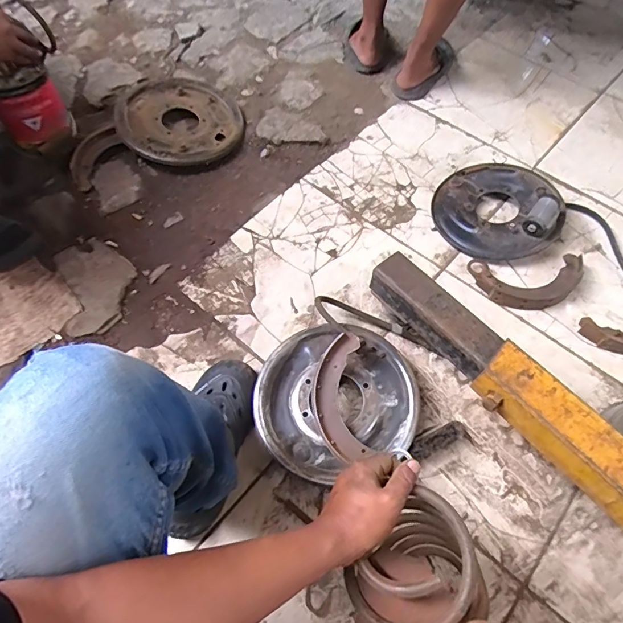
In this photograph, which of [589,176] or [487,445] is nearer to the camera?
[487,445]

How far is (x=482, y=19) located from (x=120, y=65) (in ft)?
3.53

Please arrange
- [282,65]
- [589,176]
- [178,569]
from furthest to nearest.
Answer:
[282,65]
[589,176]
[178,569]

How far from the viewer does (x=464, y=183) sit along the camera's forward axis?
1006mm

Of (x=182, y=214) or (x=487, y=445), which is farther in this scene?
(x=182, y=214)

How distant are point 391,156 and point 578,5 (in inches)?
36.54

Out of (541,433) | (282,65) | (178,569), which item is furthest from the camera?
(282,65)

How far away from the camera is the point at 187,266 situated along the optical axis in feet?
3.02

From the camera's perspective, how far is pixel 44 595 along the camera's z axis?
10.75 inches

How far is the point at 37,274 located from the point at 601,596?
109.5 centimetres

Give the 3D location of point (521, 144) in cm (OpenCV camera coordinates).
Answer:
(53.0, -42.1, 111.8)

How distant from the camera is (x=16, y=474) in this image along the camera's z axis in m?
0.28

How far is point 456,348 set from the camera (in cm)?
68.3

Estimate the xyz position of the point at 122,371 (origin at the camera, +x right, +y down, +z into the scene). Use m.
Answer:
(-0.144, 0.046, 0.338)

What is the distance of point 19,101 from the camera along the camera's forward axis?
88.1cm

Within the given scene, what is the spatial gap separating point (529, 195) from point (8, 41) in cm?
104.9

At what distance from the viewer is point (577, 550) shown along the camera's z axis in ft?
2.23

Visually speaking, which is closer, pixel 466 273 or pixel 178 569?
pixel 178 569

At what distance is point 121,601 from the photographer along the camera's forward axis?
11.50 inches

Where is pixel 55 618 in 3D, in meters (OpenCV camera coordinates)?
(-0.154, 0.185, 0.267)

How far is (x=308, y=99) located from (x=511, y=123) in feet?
1.75

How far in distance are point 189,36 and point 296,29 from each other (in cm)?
31.7

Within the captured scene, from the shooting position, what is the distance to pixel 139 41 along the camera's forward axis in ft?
4.07
